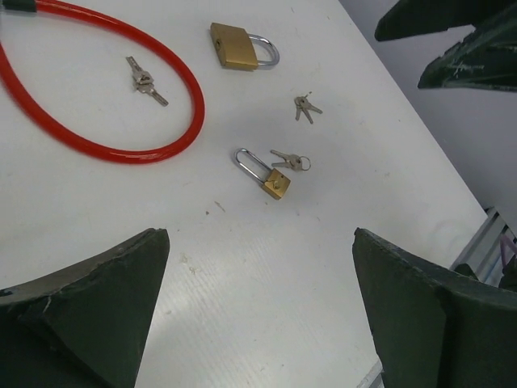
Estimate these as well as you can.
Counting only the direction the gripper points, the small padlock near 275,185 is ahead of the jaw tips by 0.160 m.
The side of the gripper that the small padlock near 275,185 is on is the right.
